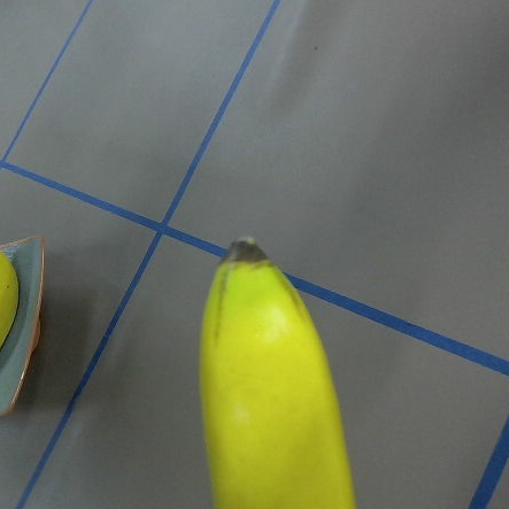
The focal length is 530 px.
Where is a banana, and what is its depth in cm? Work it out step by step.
Pixel: (275, 437)
Opposite edges: (202, 401), (332, 384)
Size in pixels = sqrt((332 - 202)**2 + (401 - 384)**2) = 131 px
Real size ~ 3.4 cm
Depth = focal length * real size / size in pixels = 530 * 3.4 / 131 = 13.8 cm
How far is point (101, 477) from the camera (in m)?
0.540
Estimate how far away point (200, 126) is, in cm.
63.8
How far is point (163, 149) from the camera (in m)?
0.660
